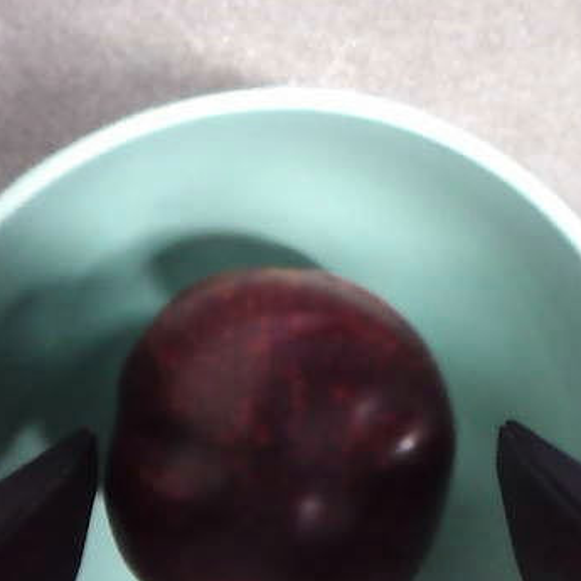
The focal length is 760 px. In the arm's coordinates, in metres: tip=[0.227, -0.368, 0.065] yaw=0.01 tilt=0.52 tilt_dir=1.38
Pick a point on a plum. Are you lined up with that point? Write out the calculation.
Plum: pixel (280, 484)
Going straight down, the gripper lands at: (307, 447)
Gap right in the image ~ -0.006 m
Gap up in the image ~ -0.003 m
Image right, in the arm's axes = (cos(yaw), sin(yaw)) = (cos(0.01), sin(0.01)) = (1.000, 0.010)
Image up, in the arm's axes = (-sin(yaw), cos(yaw)) = (-0.010, 1.000)
Move = gap right * image right + gap up * image up = -0.006 * (1.000, 0.010) + (-0.003) * (-0.010, 1.000) = (-0.006, -0.003) m
Target = tip + move = (0.227, -0.368) + (-0.006, -0.003) = (0.221, -0.371) m
Distance to move = sqrt((-0.006)**2 + (-0.003)**2) = 0.007 m
Lined up (within 0.02 m)? 0.007 < 0.02, so yes
